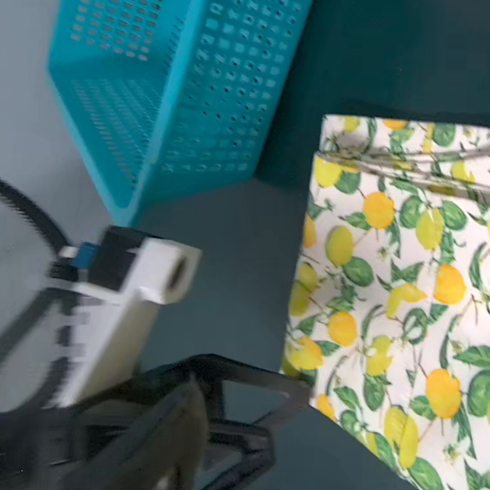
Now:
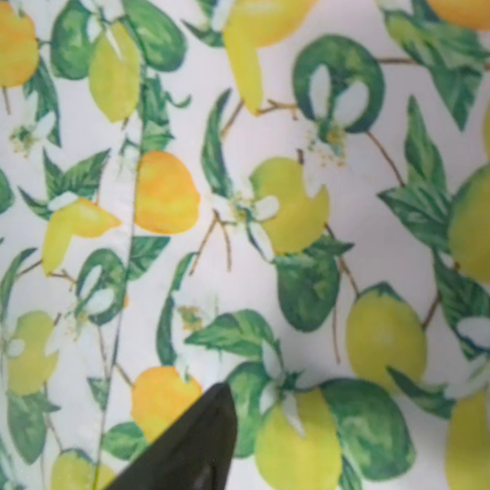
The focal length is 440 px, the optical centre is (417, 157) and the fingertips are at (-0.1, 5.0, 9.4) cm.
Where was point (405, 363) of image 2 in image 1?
out of view
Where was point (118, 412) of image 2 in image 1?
[418, 389]
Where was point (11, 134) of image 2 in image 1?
[377, 250]
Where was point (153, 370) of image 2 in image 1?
[436, 370]
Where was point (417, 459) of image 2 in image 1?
out of view
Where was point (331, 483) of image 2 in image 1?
out of view
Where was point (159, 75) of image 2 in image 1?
[451, 231]
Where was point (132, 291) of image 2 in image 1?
[429, 330]
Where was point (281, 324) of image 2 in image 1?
out of view
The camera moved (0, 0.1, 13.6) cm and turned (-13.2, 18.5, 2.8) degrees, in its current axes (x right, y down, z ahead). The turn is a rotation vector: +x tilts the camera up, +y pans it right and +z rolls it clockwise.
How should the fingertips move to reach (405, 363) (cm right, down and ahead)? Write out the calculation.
Match in image 1: out of view, so can't triangulate
Depth ≈ 9.1 cm
Right of the camera ≈ -0.2 cm
Down from the camera ≈ 4.0 cm
Offset = (right, down, depth) − fingertips = (-0.2, 4.0, 9.1) − (-0.1, 5.0, 9.4) = (-0.1, -1.0, -0.3) cm
If I closed now, would that point be between the fingertips? maybe
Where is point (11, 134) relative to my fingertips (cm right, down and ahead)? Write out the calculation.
Match in image 1: (377, 250)
Lens distortion: small
Corrected for the turn = (377, 250) rotated by (13.2, -18.5, -2.8) degrees = (229, 155)
Disparity in x = 229 − 11 = 218 px
Pixels from centre = 229 − 417 = -188 px
Depth = (focal length × move right − pixels from centre × move ahead) ÷ disparity = (440 × 0 − (-188) × 13.6) ÷ 218 = (0 − (-2556.8)) ÷ 218 = 2556.8 ÷ 218 = 11.7 cm
Right of the camera = (x − centre x) × depth ÷ focal length = (11 − 417) × 11.7 ÷ 440 = -10.8 cm
Down from the camera = (y − centre y) × depth ÷ focal length = (134 − 157) × 11.7 ÷ 440 = -0.6 cm
Offset = (right, down, depth) − fingertips = (-10.8, -0.6, 11.7) − (-0.1, 5.0, 9.4) = (-10.7, -5.6, 2.3) cm
If I closed now, would that point be between the fingertips? no
